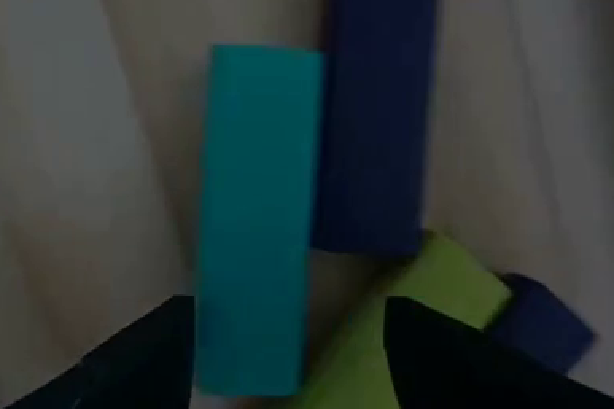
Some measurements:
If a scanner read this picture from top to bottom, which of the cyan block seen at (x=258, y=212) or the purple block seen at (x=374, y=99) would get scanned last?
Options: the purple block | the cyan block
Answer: the cyan block
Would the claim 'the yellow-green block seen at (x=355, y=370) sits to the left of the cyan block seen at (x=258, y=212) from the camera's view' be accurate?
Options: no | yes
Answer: no
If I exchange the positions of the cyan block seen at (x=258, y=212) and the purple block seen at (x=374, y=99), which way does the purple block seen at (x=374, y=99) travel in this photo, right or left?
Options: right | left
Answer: left
